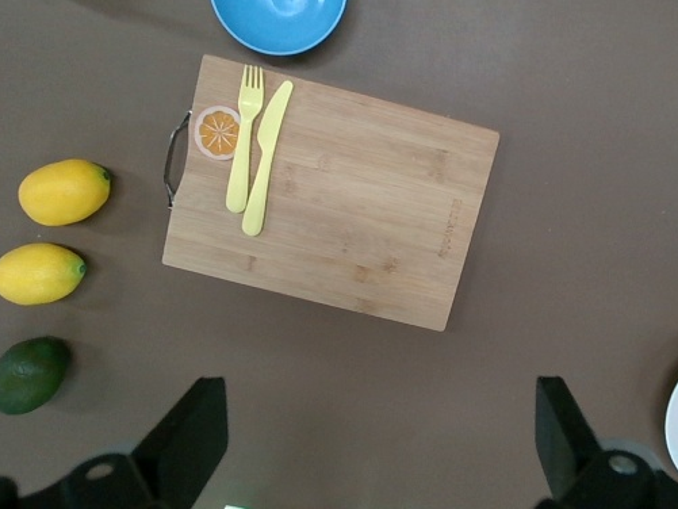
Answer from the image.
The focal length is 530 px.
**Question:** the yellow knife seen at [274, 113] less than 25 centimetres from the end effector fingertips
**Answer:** No.

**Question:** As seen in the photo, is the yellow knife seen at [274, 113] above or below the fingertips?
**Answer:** Above.

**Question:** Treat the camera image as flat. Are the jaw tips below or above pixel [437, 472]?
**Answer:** Above.

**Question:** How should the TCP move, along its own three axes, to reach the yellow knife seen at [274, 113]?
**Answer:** 14.3 centimetres left / 10.9 centimetres up / 40.8 centimetres forward.

